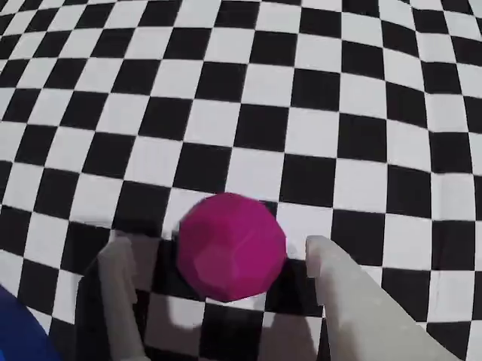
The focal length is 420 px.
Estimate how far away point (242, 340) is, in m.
0.131
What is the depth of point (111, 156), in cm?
15.7
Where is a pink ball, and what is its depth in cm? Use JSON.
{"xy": [231, 255], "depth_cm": 11.1}
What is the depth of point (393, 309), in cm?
8.1
